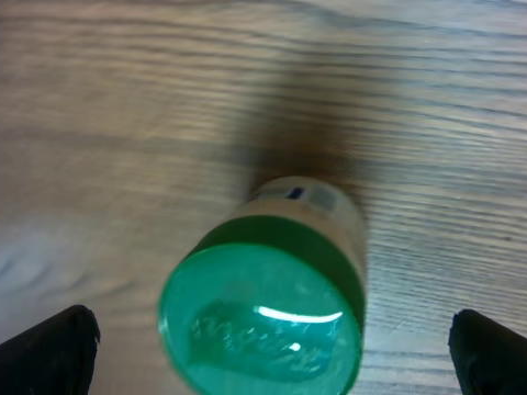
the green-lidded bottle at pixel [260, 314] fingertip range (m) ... 0.009
